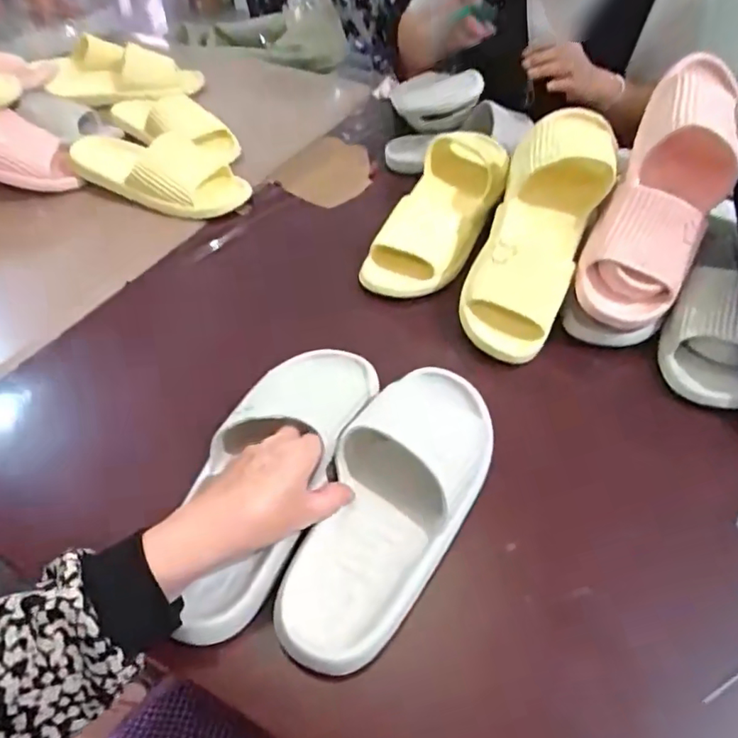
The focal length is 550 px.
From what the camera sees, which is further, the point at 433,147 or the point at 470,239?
the point at 433,147

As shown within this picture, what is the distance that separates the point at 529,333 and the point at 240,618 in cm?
39.7

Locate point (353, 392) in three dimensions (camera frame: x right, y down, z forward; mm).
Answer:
(-14, 22, 506)

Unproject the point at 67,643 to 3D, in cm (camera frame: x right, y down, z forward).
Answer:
(-18.1, 16.5, 32.6)

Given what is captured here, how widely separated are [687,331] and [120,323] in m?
0.654

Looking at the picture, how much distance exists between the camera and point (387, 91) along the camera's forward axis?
1089mm

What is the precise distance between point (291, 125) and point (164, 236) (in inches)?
26.72

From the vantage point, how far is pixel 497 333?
0.592 metres

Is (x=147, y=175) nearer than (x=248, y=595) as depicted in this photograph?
No

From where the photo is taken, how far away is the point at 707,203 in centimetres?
57.5

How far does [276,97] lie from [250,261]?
2.444ft

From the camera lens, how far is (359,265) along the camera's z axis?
0.690 meters

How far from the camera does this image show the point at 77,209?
2.621 ft

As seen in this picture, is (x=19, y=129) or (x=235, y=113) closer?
(x=19, y=129)

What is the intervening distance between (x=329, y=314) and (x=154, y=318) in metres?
0.234

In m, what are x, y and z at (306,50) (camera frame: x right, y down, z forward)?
(-0.175, -0.899, 1.598)

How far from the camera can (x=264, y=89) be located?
1.286m

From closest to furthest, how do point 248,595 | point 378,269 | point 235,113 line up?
1. point 248,595
2. point 378,269
3. point 235,113

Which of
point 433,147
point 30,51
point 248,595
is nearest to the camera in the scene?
point 248,595

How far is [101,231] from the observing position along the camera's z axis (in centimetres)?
79.6

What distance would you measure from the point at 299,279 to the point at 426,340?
0.190m

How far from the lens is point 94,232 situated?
0.796 meters

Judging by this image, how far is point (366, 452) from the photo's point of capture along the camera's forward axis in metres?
0.510
